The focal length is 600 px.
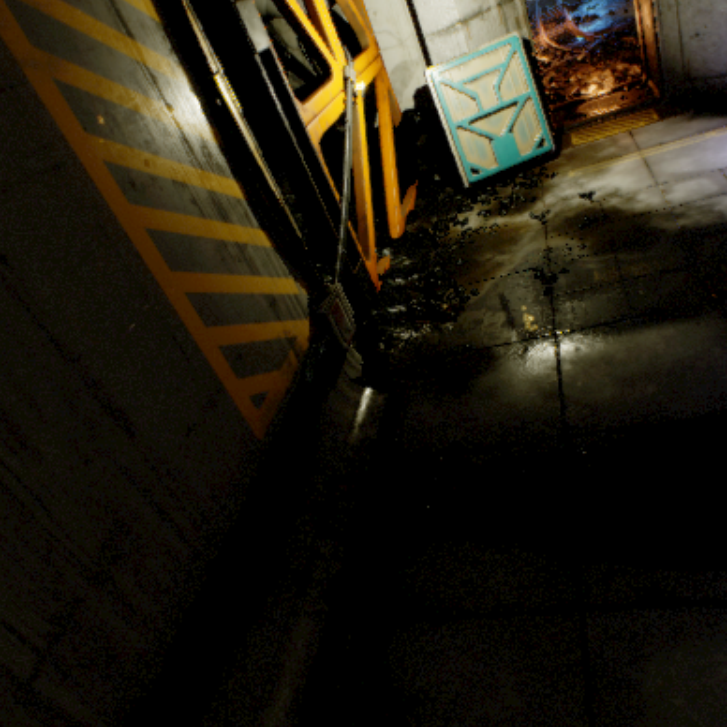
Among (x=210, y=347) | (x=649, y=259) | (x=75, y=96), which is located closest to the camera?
(x=75, y=96)

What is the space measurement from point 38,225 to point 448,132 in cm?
783

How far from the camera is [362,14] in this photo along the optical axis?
9.73 metres

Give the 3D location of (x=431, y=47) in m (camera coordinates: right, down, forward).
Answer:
(1.14, -5.21, 9.58)

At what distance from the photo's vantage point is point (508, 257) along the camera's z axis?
767 centimetres

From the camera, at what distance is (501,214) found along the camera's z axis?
8.85 meters

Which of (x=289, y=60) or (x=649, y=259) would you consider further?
(x=289, y=60)

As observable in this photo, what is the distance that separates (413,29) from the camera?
985 centimetres

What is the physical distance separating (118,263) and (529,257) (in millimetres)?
5262

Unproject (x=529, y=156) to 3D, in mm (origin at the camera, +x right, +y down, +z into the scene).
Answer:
(2780, -3472, 9696)

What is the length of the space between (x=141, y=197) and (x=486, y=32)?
7.84m

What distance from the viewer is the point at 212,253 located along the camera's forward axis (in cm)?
457

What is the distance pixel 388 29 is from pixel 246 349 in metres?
7.73

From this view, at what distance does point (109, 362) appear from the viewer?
3.48 metres

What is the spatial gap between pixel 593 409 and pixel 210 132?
387 centimetres

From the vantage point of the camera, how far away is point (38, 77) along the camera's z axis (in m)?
3.37

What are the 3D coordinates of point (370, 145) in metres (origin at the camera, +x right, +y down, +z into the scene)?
(0.15, -4.07, 10.96)

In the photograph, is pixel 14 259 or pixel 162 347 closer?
pixel 14 259

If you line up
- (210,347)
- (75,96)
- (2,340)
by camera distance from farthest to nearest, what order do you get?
1. (210,347)
2. (75,96)
3. (2,340)

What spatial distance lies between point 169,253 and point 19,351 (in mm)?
1365

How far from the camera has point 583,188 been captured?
27.9 feet

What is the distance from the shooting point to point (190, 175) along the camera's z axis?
177 inches

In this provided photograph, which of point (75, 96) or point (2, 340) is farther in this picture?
point (75, 96)
